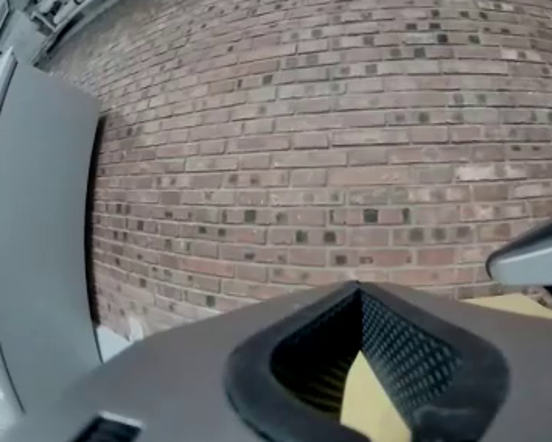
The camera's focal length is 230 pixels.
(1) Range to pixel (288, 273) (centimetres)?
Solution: around 74.8 cm
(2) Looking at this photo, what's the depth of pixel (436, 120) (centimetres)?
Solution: around 53.3 cm
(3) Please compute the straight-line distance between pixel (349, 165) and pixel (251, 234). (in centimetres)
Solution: around 38.1 cm
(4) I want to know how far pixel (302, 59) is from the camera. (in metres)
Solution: around 0.706 m
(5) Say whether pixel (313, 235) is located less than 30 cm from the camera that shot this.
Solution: no
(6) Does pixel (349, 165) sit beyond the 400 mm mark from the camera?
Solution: yes
